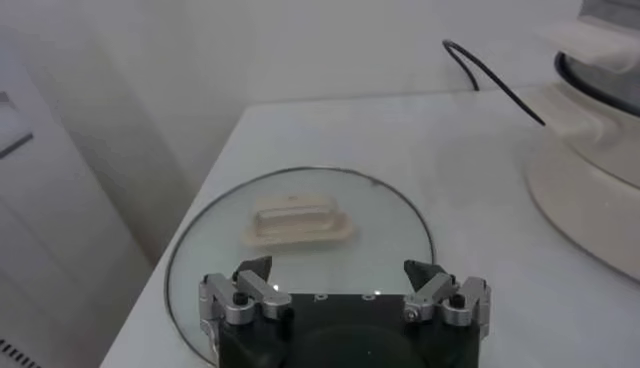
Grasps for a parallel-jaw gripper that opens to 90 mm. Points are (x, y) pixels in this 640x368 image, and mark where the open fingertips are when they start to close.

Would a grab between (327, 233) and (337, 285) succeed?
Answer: No

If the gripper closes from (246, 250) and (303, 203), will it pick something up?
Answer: Yes

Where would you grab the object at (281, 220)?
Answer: [[313, 245], [338, 202]]

